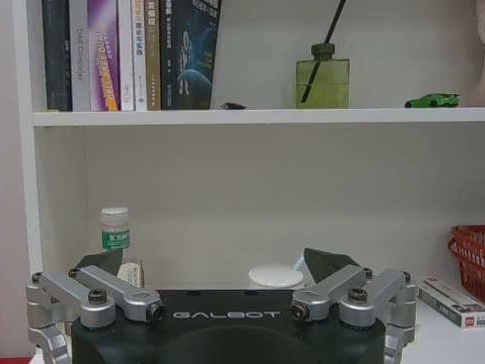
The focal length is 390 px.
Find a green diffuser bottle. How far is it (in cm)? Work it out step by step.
Pixel: (323, 74)
Endpoints: (296, 76), (348, 76)
Span in pixels = 348 - 296 = 52 px
Actual span ≈ 8.7 cm
Distance from the camera = focal length · actual span / span in pixels = 390 · 8.7 / 52 = 65.2 cm
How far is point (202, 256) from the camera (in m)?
0.79
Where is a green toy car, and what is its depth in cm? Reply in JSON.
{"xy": [433, 101], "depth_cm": 58.4}
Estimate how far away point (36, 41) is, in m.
0.53
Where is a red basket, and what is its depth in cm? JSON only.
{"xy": [479, 247], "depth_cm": 67.5}
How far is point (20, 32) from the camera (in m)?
0.50
